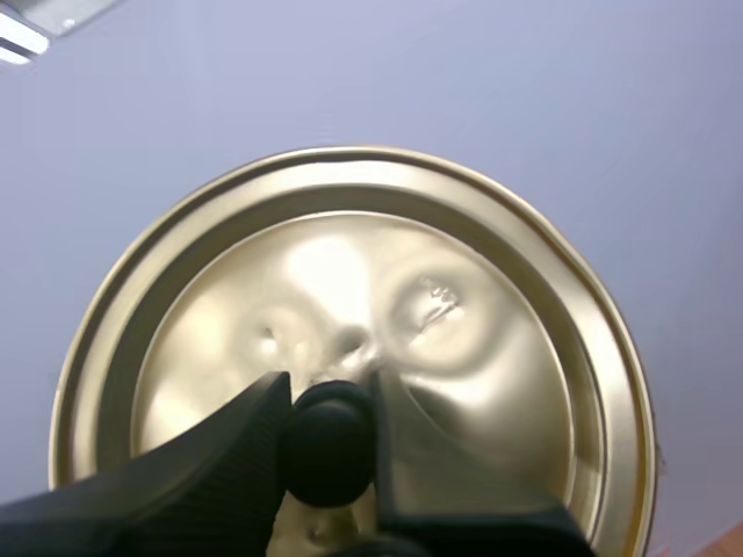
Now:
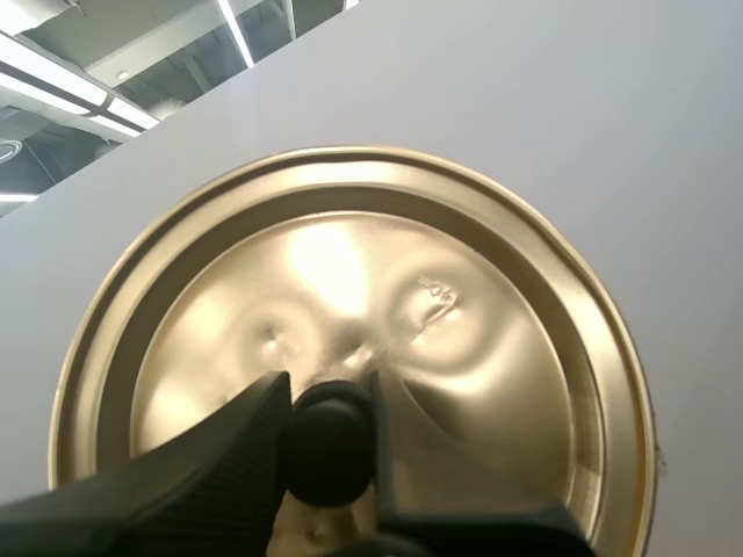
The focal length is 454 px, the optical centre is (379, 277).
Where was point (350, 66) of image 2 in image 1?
out of view
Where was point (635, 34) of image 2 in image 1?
out of view
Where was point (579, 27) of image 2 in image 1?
out of view
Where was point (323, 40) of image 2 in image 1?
out of view
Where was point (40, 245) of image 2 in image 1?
out of view
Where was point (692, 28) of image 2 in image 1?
out of view
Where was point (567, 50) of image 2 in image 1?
out of view
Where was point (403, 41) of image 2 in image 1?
out of view
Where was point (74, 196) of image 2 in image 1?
out of view
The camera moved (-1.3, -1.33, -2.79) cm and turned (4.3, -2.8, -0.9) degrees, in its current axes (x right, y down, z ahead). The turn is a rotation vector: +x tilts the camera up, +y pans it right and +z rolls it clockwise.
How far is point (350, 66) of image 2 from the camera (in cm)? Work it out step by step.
Match in image 1: out of view, so can't triangulate
Depth: about 34.0 cm
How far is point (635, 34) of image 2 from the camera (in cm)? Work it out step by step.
Match in image 1: out of view, so can't triangulate
Depth: about 37.5 cm
